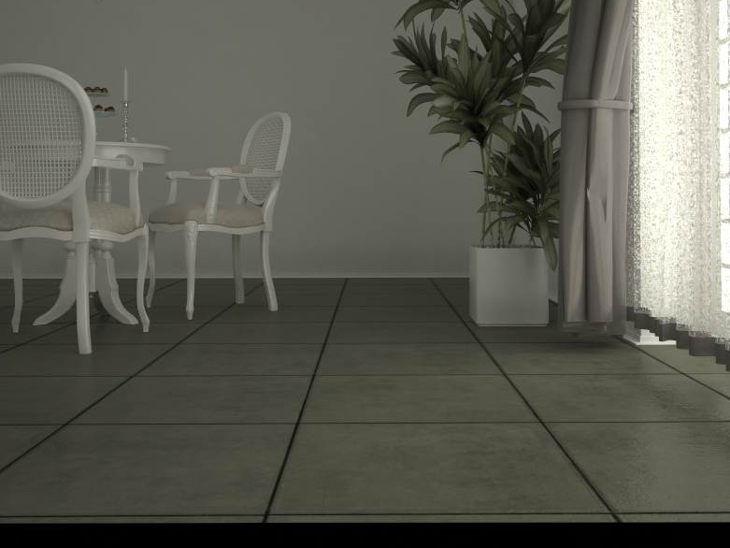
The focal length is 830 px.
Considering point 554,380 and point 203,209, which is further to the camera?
point 203,209

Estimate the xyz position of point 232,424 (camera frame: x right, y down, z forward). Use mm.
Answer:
(-333, 374, 2133)

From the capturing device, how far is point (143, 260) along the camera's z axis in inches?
141

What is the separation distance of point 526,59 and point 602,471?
7.29ft

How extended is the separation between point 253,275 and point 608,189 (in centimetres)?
369

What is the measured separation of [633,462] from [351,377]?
108cm

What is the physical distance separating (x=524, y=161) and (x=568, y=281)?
99cm

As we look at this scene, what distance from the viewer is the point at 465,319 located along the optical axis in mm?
3996

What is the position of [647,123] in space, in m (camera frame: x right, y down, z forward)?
(1.03, -0.54, 2.94)

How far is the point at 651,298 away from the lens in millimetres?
2928

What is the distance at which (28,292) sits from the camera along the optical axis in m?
5.31

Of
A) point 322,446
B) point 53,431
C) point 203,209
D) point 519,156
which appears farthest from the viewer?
point 203,209

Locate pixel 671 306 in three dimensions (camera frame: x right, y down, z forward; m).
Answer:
(1.02, 0.11, 2.74)

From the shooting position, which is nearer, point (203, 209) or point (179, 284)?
point (203, 209)

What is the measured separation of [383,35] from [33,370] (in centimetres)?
413

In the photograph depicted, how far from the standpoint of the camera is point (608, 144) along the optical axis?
3.05 m

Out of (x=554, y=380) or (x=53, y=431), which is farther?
(x=554, y=380)

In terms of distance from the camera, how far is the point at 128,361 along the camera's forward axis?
9.76ft

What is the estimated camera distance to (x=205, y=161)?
20.4 feet

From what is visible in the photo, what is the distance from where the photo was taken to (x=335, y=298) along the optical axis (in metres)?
4.88

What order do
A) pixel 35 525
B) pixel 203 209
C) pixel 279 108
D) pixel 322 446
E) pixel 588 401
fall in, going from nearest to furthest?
pixel 35 525 → pixel 322 446 → pixel 588 401 → pixel 203 209 → pixel 279 108

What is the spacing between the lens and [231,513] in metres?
1.53

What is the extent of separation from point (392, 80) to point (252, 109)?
108cm
